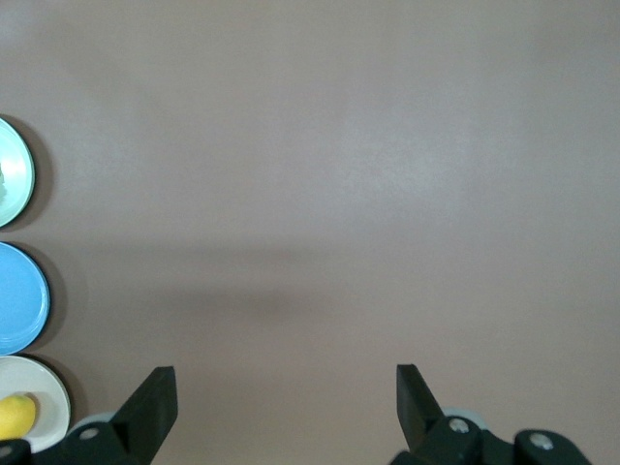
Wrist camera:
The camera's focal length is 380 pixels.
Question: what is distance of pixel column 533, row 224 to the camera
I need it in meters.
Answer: Estimated at 0.591 m.

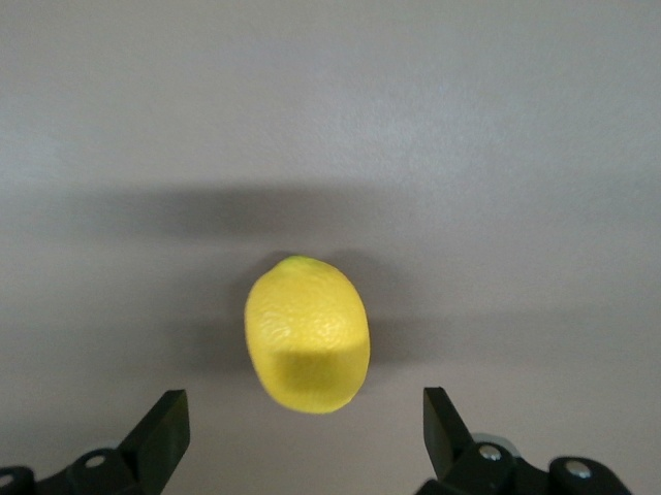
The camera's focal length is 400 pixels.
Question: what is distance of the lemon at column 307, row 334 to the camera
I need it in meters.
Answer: Estimated at 0.199 m.

